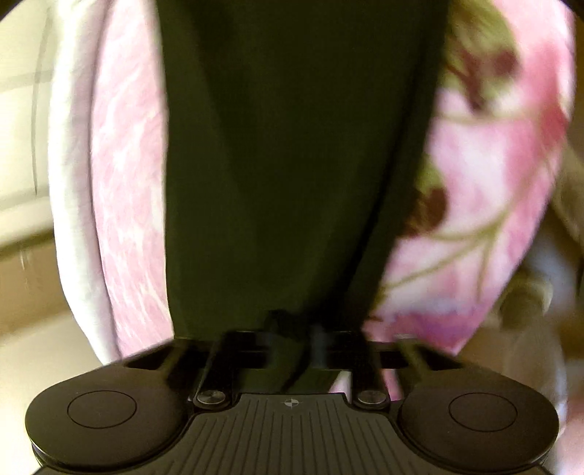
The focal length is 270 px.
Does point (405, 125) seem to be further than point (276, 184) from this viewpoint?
No

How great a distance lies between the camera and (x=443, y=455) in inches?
1.38

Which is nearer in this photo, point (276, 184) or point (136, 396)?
point (136, 396)

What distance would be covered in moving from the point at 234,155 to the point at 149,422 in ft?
0.40

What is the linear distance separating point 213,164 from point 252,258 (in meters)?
0.06

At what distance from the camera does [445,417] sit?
0.148 ft

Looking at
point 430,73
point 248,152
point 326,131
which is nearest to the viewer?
point 430,73

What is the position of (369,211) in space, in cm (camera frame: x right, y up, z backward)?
(3.0, 1.6, -10.6)

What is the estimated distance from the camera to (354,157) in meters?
0.10

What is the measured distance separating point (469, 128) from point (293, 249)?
0.09 metres

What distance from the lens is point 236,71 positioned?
0.12m

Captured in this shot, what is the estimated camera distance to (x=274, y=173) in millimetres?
122

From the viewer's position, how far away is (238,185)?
5.25 inches

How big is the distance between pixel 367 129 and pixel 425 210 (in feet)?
0.13

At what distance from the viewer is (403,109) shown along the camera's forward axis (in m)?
0.09

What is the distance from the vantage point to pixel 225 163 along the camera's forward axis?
134mm

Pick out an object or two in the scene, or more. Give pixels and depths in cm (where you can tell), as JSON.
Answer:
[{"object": "cloth", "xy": [292, 146], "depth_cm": 11.4}, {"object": "paler strip", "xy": [128, 183]}]

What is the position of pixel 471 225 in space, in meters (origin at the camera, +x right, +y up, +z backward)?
(0.069, 0.010, -0.089)
